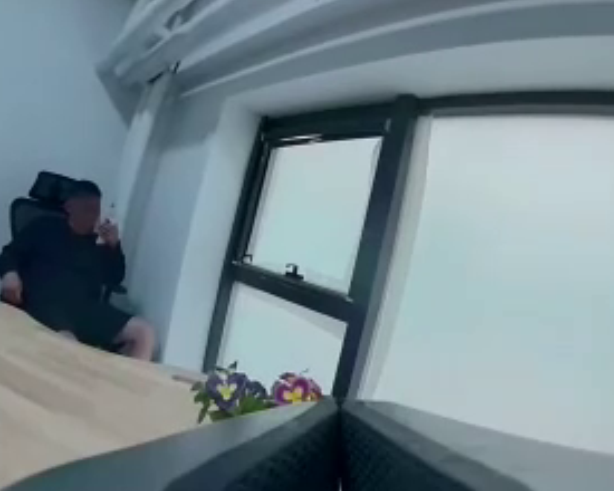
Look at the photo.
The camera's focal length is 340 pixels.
### Judging from the image, how far is pixel column 400, row 121 from pixel column 507, row 114? Give it in metres.
Around 0.42 m

### how far away is pixel column 416, row 184 from the camera in this shot
Give it in metres.
Around 1.29 m

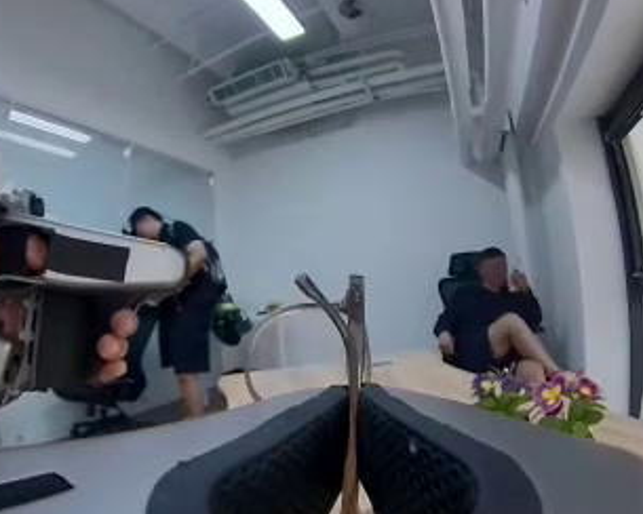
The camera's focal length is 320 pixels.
### Judging from the image, how far is pixel column 426, row 300 from pixel column 228, row 26? Give it in metres.
Around 3.11 m

### how far away is pixel column 207, row 47 from the camera in this shot
Give it in metres.
Around 2.73 m

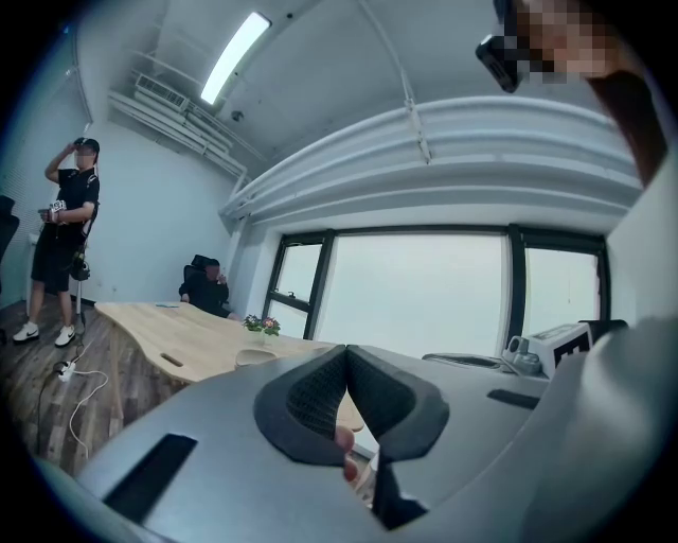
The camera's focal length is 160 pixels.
### Judging from the image, how far is pixel column 394, row 342 from pixel column 293, row 242? Give it in metres.
Around 1.72 m

### how far away is pixel column 238, row 307 from the camera in this shot
Give it in metres.
Around 2.07 m

